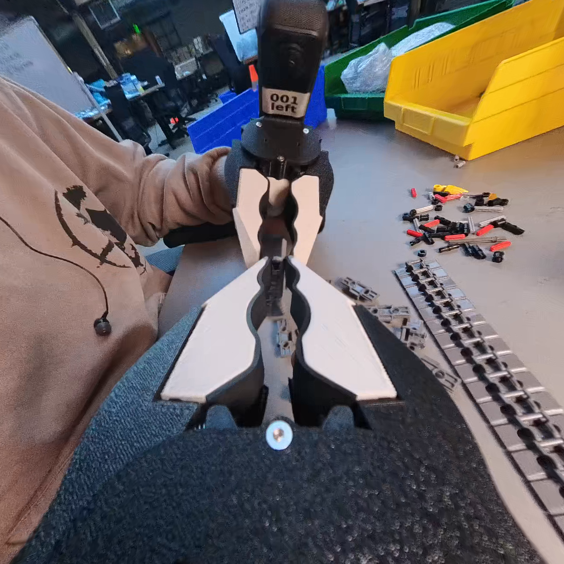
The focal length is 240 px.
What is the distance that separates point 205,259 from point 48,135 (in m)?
0.218

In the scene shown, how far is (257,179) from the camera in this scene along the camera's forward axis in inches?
7.92

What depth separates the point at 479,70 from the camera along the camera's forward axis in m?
0.403

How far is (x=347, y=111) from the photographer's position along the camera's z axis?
0.531 metres

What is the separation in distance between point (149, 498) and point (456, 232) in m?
0.291

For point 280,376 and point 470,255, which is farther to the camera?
point 470,255

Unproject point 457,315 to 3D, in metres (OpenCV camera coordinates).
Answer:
(0.134, 0.025, 0.181)

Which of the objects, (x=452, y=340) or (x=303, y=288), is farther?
(x=452, y=340)

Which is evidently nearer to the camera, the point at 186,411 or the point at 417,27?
the point at 186,411

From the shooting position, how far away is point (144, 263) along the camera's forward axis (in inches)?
13.08

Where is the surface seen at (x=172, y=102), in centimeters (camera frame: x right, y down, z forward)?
(-177.4, -290.4, 382.5)

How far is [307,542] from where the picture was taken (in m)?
0.038

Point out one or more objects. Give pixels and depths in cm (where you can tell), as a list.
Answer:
- chain [274,290]
- green bin [365,101]: 46.8 cm
- long assembled track strip [475,351]: 16.3 cm
- blue bin [222,121]: 57.7 cm

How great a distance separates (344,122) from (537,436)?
61.9 centimetres

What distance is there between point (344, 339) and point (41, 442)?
0.235 m

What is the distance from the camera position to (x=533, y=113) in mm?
278

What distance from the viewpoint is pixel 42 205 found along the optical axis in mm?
218

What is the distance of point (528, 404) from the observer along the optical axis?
13.5 cm
